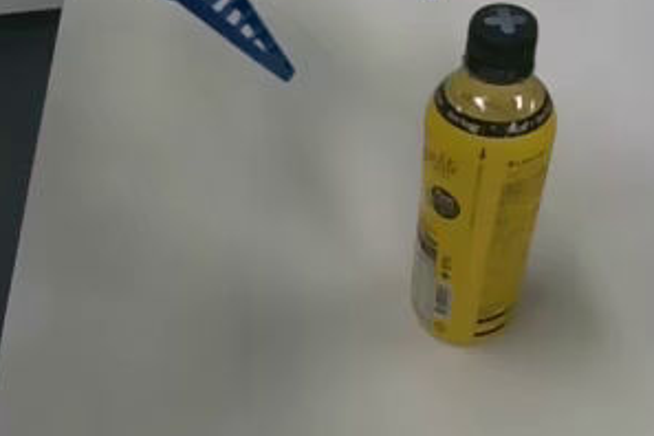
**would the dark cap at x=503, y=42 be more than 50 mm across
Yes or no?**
no

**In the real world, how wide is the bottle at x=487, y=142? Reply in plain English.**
The estimated width of the bottle at x=487, y=142 is 56 mm.

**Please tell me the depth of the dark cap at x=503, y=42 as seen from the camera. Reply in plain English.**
The dark cap at x=503, y=42 sits 351 mm from the camera.

